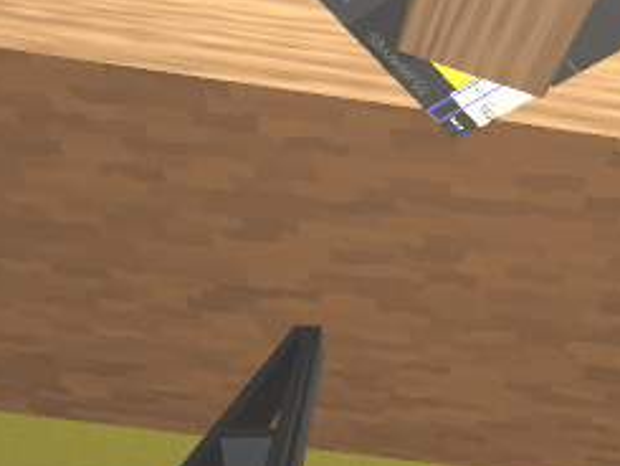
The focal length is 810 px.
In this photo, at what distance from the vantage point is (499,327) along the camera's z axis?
0.463 m

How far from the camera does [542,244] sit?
405 mm

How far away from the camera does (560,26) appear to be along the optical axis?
8.80 inches

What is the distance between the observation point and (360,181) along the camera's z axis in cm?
40.0

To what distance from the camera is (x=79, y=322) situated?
54.8 cm

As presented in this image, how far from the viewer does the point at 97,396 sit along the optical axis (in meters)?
0.616
